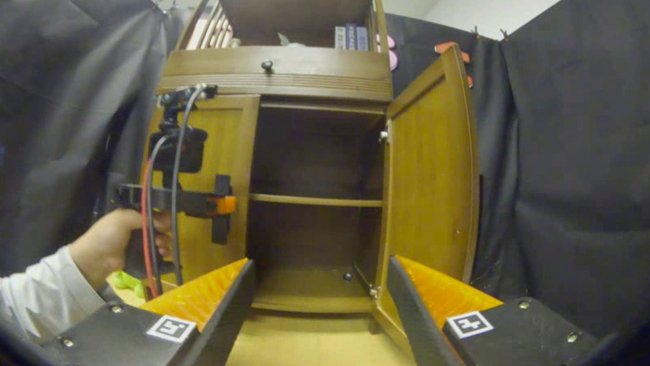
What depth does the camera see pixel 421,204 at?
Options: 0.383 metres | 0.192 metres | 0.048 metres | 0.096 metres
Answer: 0.383 metres
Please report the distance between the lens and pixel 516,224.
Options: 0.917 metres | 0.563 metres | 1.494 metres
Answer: 0.917 metres
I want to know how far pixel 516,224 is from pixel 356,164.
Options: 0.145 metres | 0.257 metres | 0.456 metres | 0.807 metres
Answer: 0.807 metres
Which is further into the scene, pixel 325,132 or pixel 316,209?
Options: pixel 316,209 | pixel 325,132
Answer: pixel 316,209
